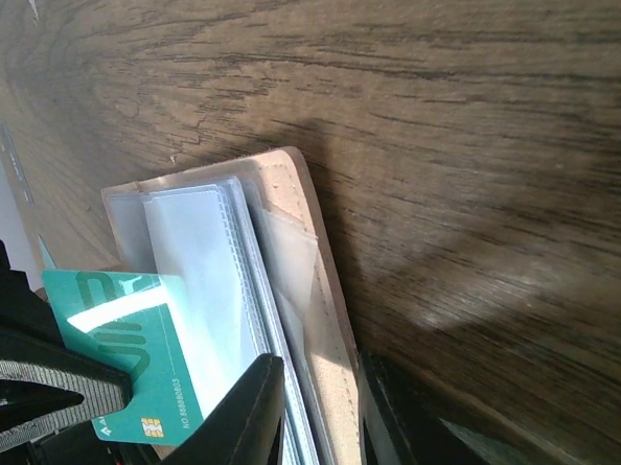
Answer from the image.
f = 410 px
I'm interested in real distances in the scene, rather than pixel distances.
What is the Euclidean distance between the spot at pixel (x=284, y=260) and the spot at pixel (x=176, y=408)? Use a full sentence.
The direct distance between the spot at pixel (x=284, y=260) and the spot at pixel (x=176, y=408) works out to 10.1 centimeters.
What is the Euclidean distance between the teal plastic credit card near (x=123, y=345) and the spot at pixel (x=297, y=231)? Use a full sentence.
The direct distance between the teal plastic credit card near (x=123, y=345) and the spot at pixel (x=297, y=231) works out to 10.0 centimeters.
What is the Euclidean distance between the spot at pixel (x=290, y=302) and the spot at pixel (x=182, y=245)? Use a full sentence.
The direct distance between the spot at pixel (x=290, y=302) and the spot at pixel (x=182, y=245) works out to 4.4 centimeters.
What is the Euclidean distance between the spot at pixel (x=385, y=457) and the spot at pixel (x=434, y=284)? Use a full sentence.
The direct distance between the spot at pixel (x=385, y=457) and the spot at pixel (x=434, y=284) works out to 3.1 centimeters.
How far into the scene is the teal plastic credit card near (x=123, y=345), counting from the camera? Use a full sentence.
The teal plastic credit card near (x=123, y=345) has a depth from the camera of 15.3 centimeters.
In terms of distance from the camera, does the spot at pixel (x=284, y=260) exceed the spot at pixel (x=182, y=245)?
nope
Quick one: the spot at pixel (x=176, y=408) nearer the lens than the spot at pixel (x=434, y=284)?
nope
